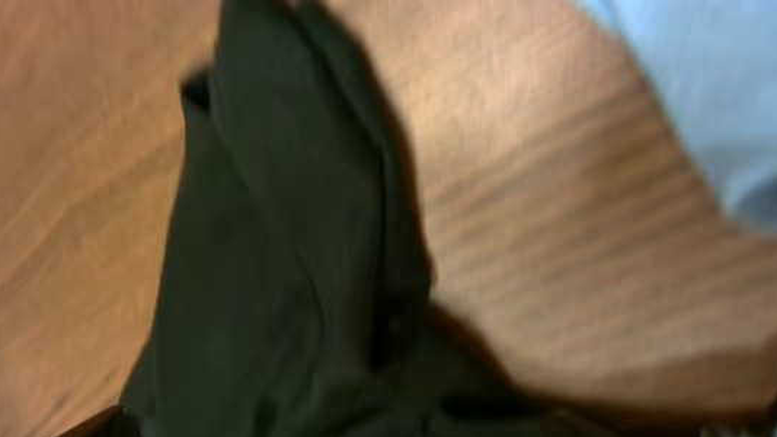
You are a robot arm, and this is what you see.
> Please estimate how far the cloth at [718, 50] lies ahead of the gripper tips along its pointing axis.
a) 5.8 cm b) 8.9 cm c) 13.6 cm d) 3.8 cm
b
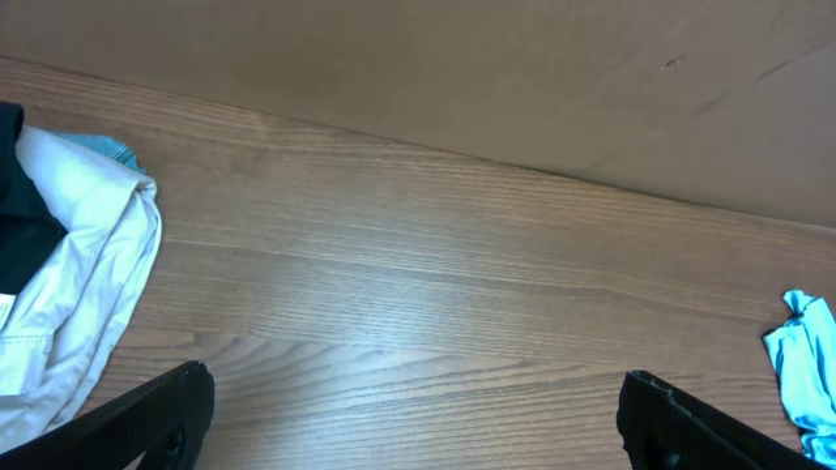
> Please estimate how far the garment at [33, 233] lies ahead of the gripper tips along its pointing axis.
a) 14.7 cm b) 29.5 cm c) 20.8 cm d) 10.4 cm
c
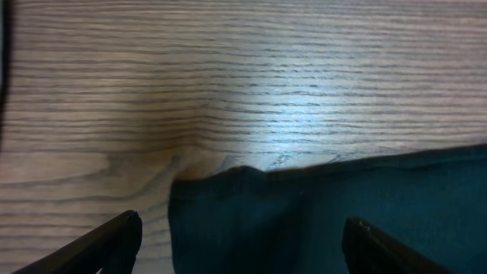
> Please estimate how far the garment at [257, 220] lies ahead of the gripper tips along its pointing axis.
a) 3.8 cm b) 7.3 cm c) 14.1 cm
a
